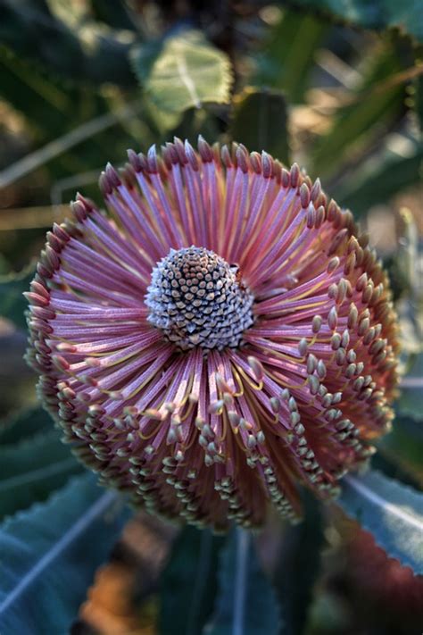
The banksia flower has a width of 8.8 centimeters.
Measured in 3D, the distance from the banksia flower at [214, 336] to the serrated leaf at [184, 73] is 7.8 centimeters.
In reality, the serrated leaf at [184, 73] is 2.5 centimeters wide.
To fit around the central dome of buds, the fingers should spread 2.4 centimeters.
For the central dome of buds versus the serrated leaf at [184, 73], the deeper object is the serrated leaf.
